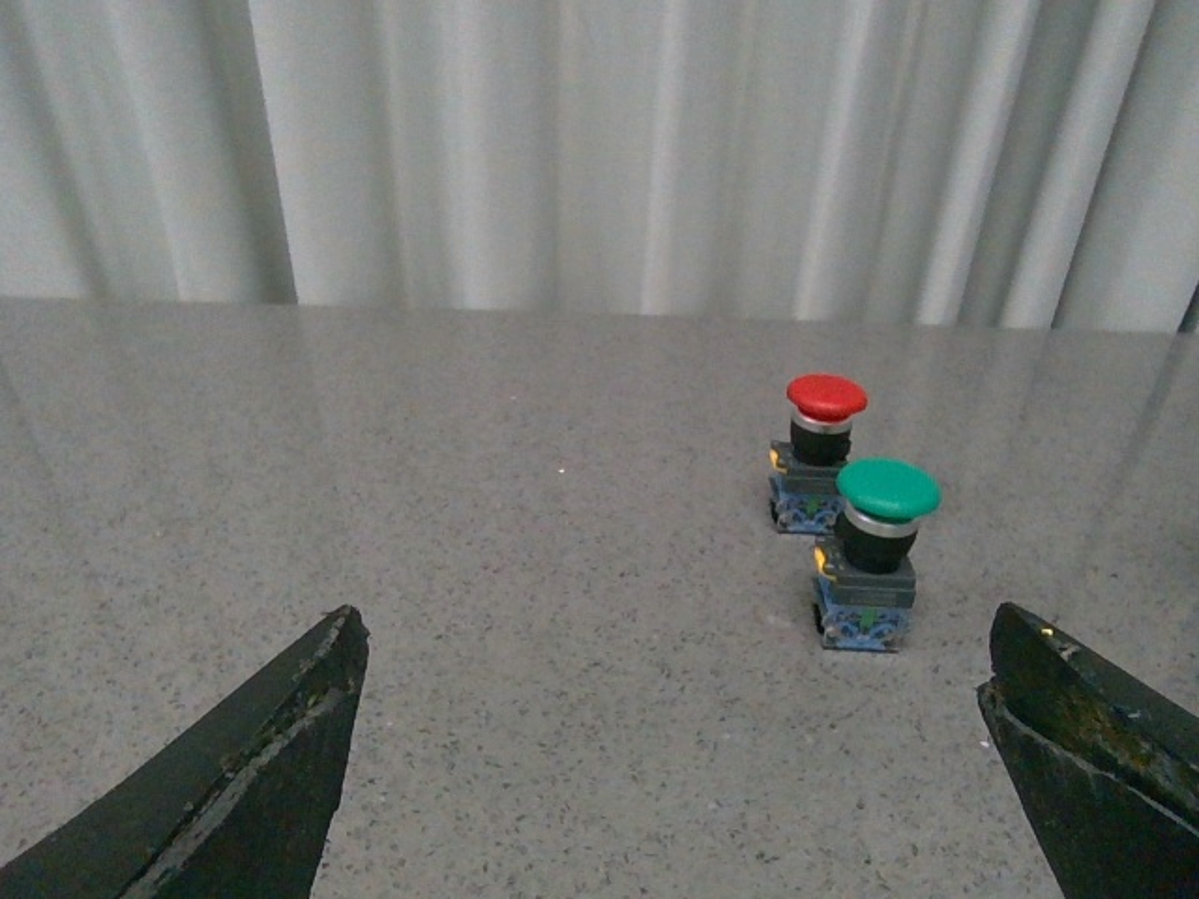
<question>Given a 2 cm finger opening, is the green-capped button seen at (885, 487) too wide?</question>
<answer>yes</answer>
<question>Does the red button seen at (827, 397) have a width smaller than 2 cm?</question>
<answer>no</answer>
<question>Which way, right or left, should the green-capped button seen at (885, 487) be shifted to be centred horizontally in the image?</question>
<answer>left</answer>
